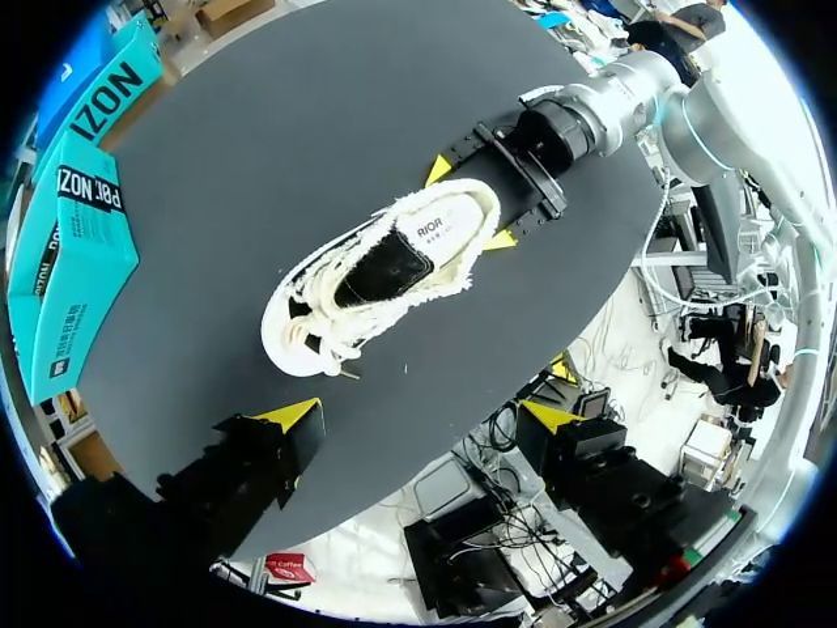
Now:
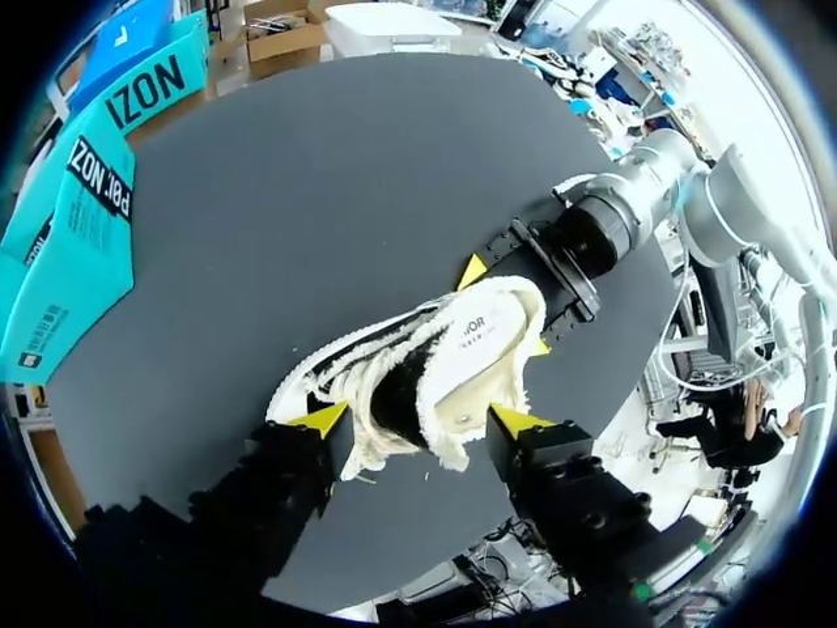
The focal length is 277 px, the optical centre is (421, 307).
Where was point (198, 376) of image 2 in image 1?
[204, 314]
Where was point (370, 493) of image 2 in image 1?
[359, 389]
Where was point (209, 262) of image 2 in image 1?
[199, 217]
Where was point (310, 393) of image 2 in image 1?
[290, 297]
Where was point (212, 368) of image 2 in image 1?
[215, 303]
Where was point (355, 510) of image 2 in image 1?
[347, 407]
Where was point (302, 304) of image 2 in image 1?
[281, 230]
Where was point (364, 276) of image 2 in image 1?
[330, 197]
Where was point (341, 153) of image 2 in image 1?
[299, 97]
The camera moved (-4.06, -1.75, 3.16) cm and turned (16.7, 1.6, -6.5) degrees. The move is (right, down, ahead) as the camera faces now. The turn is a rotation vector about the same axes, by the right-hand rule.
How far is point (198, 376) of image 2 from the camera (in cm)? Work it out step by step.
Same point in image 1: (204, 314)
Lens distortion: too large to triangulate
Depth: about 19.0 cm
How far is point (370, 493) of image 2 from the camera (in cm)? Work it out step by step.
Same point in image 1: (359, 389)
Lens distortion: too large to triangulate
Depth: about 21.1 cm
